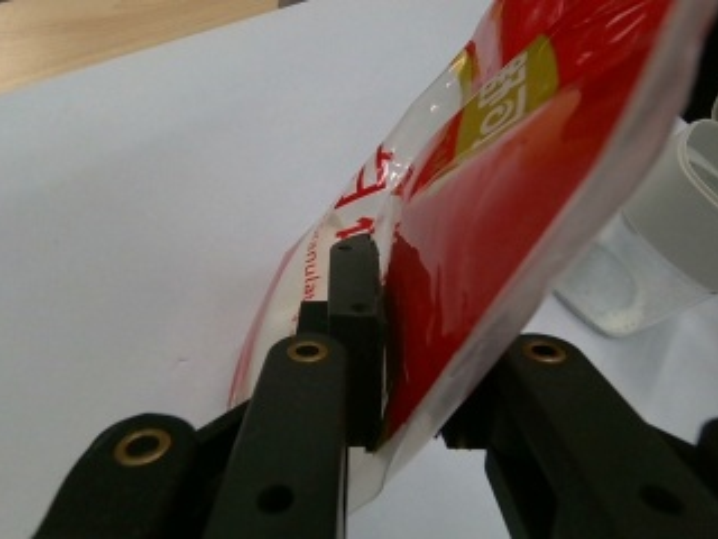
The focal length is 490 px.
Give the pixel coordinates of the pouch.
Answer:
(499,214)

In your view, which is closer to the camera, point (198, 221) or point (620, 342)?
point (198, 221)

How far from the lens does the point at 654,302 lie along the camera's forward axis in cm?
26.6

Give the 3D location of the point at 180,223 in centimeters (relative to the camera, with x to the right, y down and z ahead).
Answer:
(-8.6, -2.2, 23.3)

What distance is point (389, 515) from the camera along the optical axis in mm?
202

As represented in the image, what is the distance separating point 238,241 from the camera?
0.240m

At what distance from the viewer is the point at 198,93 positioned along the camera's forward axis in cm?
27.9

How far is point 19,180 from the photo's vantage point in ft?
0.702

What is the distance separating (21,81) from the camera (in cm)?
26.4

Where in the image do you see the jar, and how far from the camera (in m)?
[703,214], 0.223 m

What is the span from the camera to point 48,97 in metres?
0.241

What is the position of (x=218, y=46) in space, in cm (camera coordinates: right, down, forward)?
(-8.9, -14.1, 30.5)

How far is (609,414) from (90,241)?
0.705 feet

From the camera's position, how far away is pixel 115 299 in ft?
0.667

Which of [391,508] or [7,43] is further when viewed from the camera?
[7,43]

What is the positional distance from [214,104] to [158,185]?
6.9cm

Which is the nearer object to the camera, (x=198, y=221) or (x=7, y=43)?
(x=198, y=221)

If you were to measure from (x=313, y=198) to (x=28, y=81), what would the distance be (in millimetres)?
172

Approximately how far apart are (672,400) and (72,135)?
36.4cm
